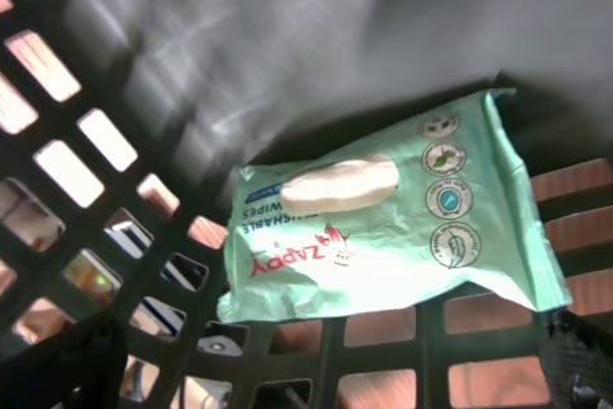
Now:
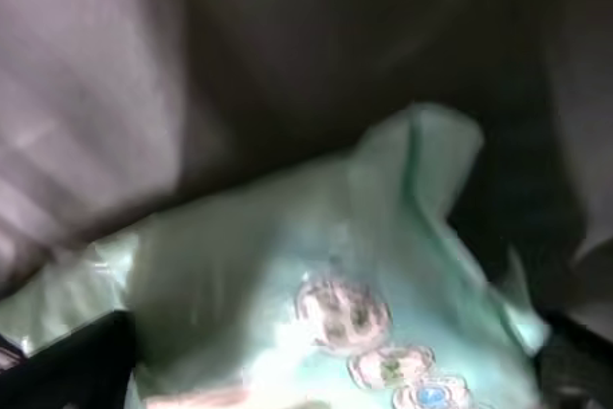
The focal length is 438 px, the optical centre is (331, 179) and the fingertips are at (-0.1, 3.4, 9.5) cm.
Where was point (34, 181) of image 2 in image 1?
[205, 52]
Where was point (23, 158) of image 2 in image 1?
[205, 35]
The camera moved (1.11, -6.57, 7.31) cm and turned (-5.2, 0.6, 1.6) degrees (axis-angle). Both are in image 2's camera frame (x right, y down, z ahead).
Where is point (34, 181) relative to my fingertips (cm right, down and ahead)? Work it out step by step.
In image 1: (205, 52)
Lens distortion: small
Without the rotation = (205, 52) rotated by (5.2, -0.6, -1.6) degrees = (192, 11)
Disparity in y = 11 - 181 = -170 px
Pixels from centre = 11 - 179 = -168 px
Depth = (focal length * move down - pixels from centre * move ahead) / disparity = (438 * (-6.57) - (-168) * 7.31) / (-170) = (-2877.66 - (-1228.08)) / (-170) = -1649.58 / (-170) = 9.7 cm
Right of the camera = (x - centre x) * depth / focal length = (34 - 331) * 9.7 / 438 = -6.6 cm
Down from the camera = (y - centre y) * depth / focal length = (181 - 179) * 9.7 / 438 = 0.0 cm
Offset = (right, down, depth) - fingertips = (-6.6, 0.0, 9.7) - (-0.1, 3.4, 9.5) = (-6.5, -3.4, 0.2) cm
Would closing now pinch that exact spot? no
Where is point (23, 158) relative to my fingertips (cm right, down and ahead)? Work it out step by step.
In image 1: (205, 35)
Lens distortion: small
Without the rotation = (205, 35) rotated by (5.2, -0.6, -1.6) degrees = (191, -7)
Disparity in x = 191 - 23 = 168 px
Pixels from centre = 191 - 331 = -140 px
Depth = (focal length * move right - pixels from centre * move ahead) / disparity = (438 * 1.11 - (-140) * 7.31) / 168 = (486.18 - (-1023.4)) / 168 = 1509.58 / 168 = 9.0 cm
Right of the camera = (x - centre x) * depth / focal length = (23 - 331) * 9.0 / 438 = -6.3 cm
Down from the camera = (y - centre y) * depth / focal length = (158 - 179) * 9.0 / 438 = -0.4 cm
Offset = (right, down, depth) - fingertips = (-6.3, -0.4, 9.0) - (-0.1, 3.4, 9.5) = (-6.2, -3.8, -0.5) cm
Would closing now pinch that exact spot? no
